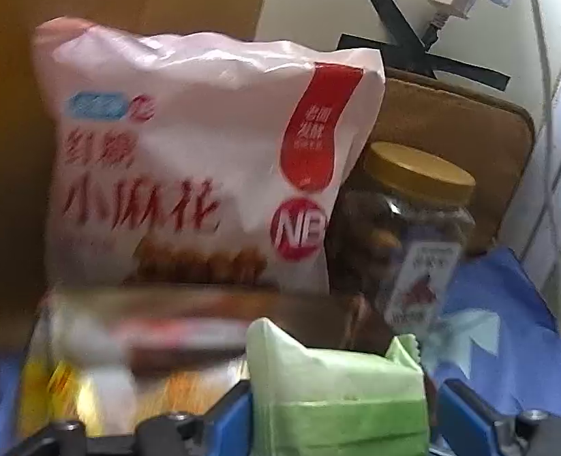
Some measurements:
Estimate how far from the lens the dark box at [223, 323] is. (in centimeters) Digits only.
28.0
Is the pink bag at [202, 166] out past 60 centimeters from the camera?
No
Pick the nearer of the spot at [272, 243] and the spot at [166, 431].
spot at [166, 431]
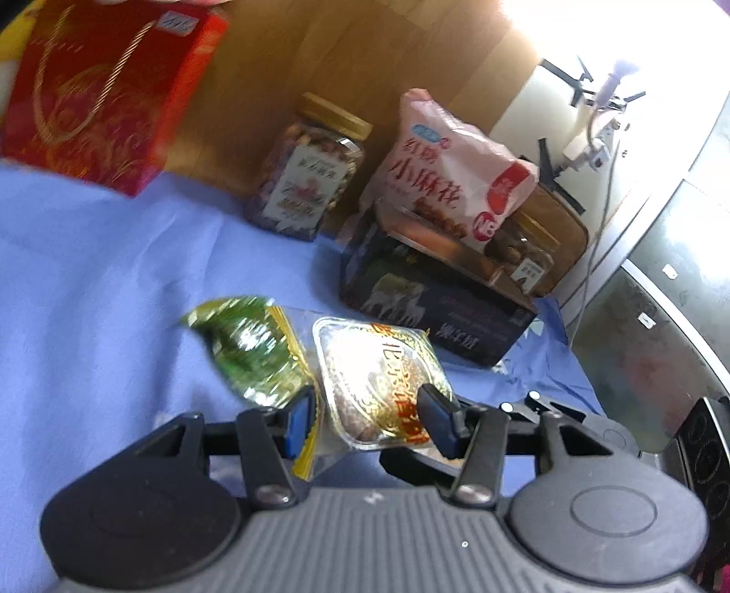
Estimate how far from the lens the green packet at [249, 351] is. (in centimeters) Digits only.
19.0
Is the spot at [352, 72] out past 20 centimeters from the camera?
Yes
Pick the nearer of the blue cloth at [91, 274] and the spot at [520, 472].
blue cloth at [91, 274]
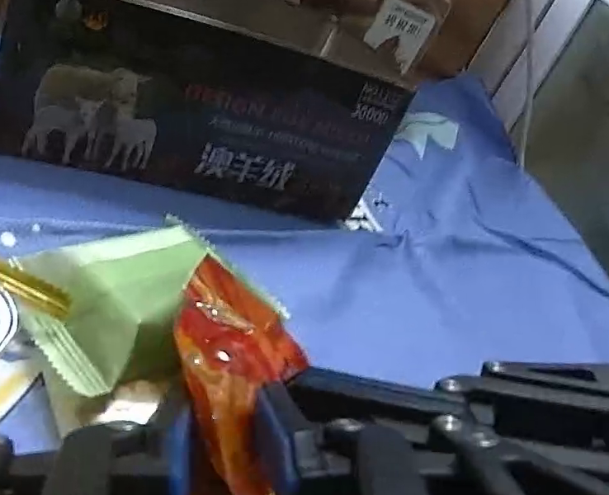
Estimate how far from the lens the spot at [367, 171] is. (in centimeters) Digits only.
32.1
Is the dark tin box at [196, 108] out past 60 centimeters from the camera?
No
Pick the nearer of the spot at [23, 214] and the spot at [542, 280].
spot at [23, 214]
